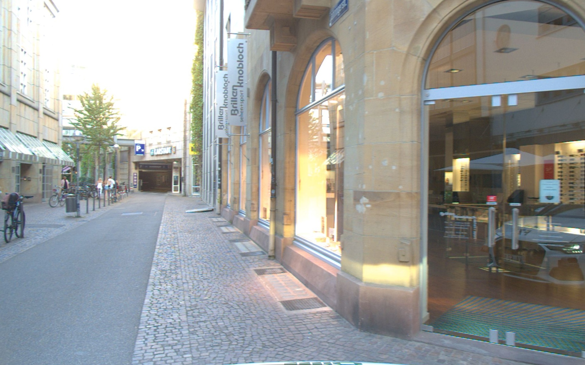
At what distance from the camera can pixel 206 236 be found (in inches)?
506

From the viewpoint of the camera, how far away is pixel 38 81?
30.1 m

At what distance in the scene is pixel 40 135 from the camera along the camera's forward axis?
30184 millimetres

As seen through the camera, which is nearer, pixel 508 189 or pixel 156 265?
pixel 156 265

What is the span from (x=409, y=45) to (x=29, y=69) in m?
29.7

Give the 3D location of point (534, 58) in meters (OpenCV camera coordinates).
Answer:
(3.32, -1.61, 6.88)

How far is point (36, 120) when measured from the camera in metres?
29.6

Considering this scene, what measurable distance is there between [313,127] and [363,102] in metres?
3.77

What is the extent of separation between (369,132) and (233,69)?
8546mm

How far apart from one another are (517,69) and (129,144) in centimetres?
4907

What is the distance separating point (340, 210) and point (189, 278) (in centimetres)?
268

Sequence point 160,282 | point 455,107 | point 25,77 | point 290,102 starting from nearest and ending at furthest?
point 160,282 < point 290,102 < point 455,107 < point 25,77

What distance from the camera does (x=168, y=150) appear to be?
4580 centimetres

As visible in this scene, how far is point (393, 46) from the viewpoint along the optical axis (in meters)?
4.76

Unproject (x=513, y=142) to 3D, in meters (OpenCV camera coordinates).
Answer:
(6.32, -1.05, 14.42)

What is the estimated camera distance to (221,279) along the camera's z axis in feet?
24.3

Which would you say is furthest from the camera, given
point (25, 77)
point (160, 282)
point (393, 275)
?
point (25, 77)

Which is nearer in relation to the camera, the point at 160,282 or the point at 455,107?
the point at 160,282

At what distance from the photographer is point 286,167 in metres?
8.65

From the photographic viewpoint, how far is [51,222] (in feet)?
60.5

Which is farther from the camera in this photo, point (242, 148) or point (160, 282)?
point (242, 148)

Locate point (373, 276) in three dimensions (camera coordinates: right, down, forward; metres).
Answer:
(0.75, 0.91, 4.84)

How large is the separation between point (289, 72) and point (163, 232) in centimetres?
773
